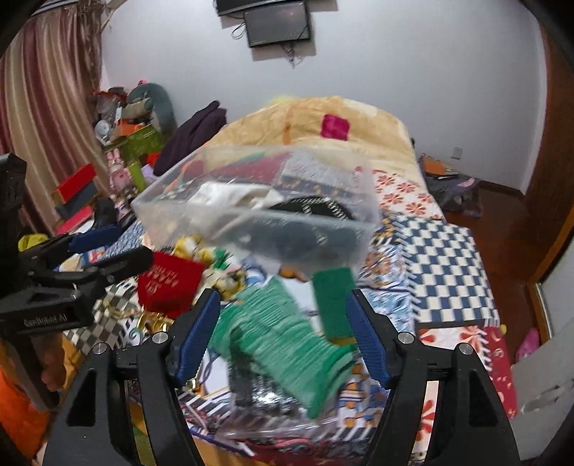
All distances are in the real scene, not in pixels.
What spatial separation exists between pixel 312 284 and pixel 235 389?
0.10 m

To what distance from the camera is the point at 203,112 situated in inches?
33.90

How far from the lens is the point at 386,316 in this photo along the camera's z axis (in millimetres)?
86

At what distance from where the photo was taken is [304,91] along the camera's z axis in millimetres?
1243

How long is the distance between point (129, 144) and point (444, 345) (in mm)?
1802

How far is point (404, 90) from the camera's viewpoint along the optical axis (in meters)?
1.06

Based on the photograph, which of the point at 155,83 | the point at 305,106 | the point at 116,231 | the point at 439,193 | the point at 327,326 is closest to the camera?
the point at 327,326

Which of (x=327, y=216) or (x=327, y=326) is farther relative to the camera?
(x=327, y=216)

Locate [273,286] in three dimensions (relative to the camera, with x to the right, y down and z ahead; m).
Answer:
(-0.011, 0.043, 0.178)

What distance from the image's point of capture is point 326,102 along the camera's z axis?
64.1 cm

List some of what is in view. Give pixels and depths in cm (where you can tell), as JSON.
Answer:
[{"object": "clear plastic bin", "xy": [179, 212]}, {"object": "red pouch", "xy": [168, 284], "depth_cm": 18.2}, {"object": "green sponge", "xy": [332, 298], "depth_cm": 16.6}, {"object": "white cloth", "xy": [229, 197], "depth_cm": 25.6}, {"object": "patchwork bedspread", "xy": [446, 262], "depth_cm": 21.7}]

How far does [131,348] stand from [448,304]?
257mm

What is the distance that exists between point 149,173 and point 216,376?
45.80 inches

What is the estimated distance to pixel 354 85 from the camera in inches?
44.89

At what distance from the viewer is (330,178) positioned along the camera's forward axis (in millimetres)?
306

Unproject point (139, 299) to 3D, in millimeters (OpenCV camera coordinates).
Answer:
(-141, 63, 174)

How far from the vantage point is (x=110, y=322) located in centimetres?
17.5

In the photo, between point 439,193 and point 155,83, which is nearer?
point 439,193
